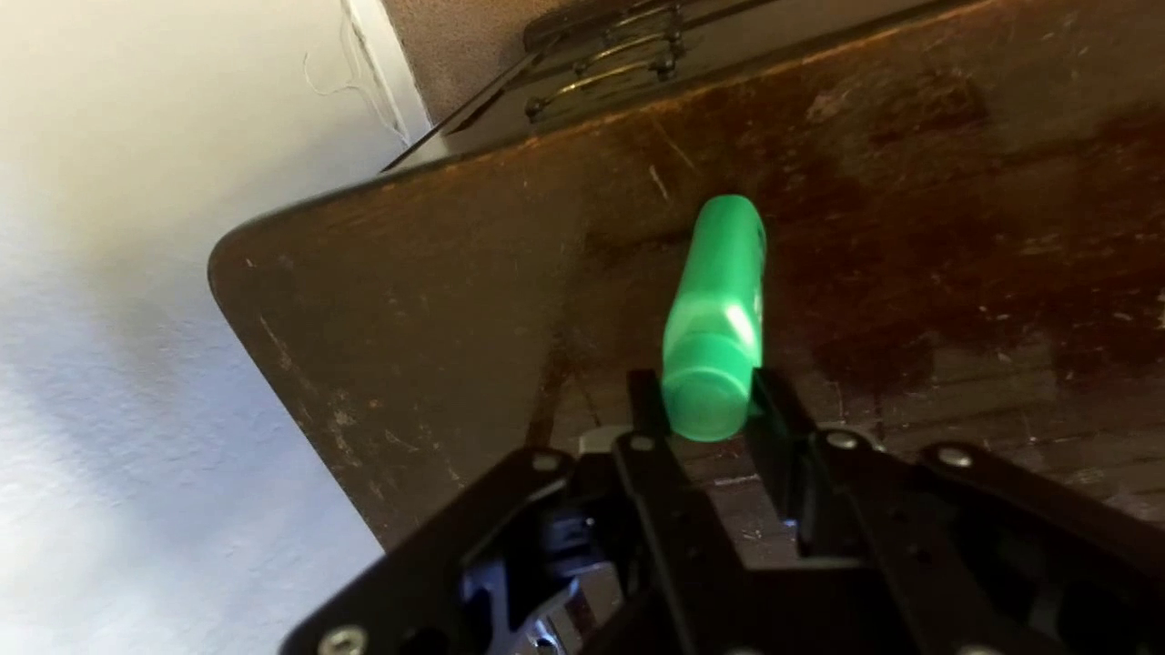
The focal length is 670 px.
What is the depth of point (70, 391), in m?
0.469
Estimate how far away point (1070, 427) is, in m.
0.266
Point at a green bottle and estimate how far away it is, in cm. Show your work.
Location: (714, 319)
Edges: (669, 316), (761, 319)
Size in the image = √((761 − 669)² + (319 − 316)²) = 92 px
Physical size ≈ 2.5 cm
Depth = focal length × physical size / size in the image = 670 × 2.5 / 92 = 18.2 cm
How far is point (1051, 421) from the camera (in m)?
0.266
